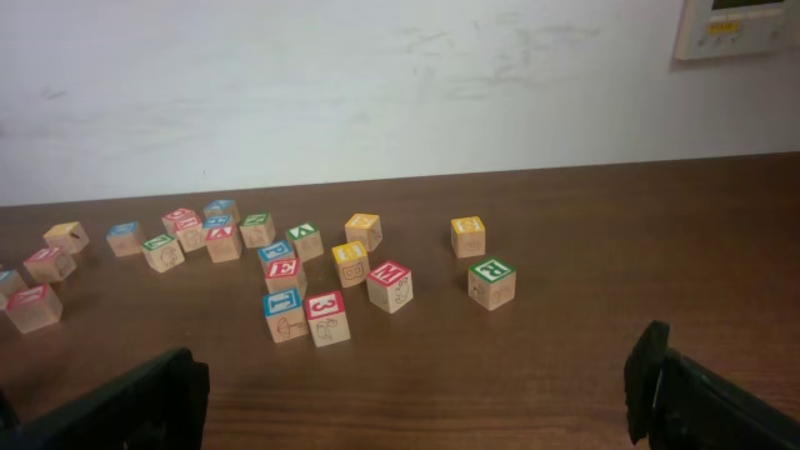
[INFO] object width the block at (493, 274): 3.9 centimeters.
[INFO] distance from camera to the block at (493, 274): 35.0 centimeters.
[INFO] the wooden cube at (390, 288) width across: 4.6 centimeters.
